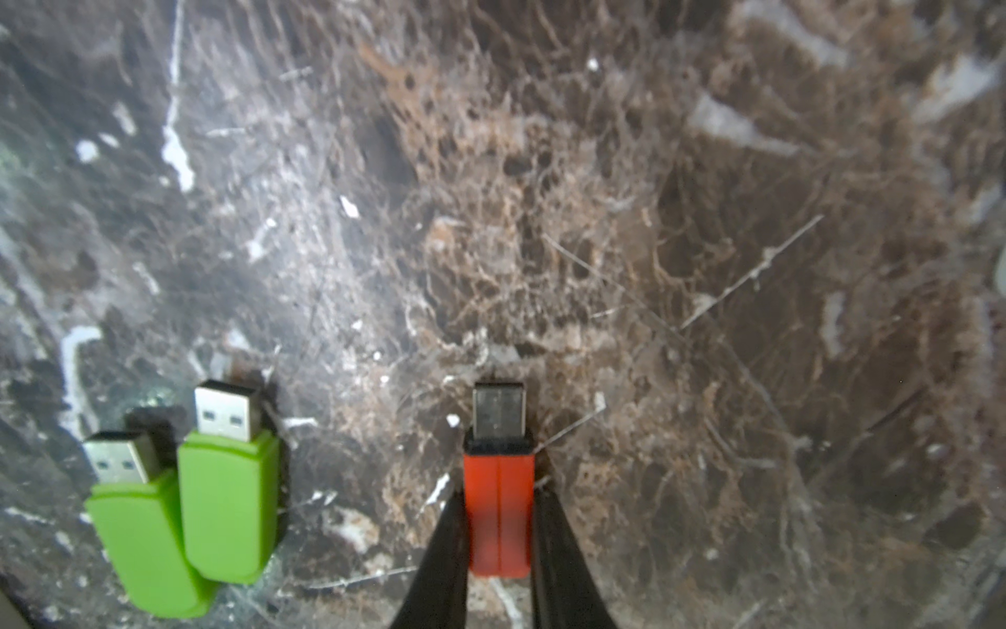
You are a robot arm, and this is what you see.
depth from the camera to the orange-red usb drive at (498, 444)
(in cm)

about 8 cm

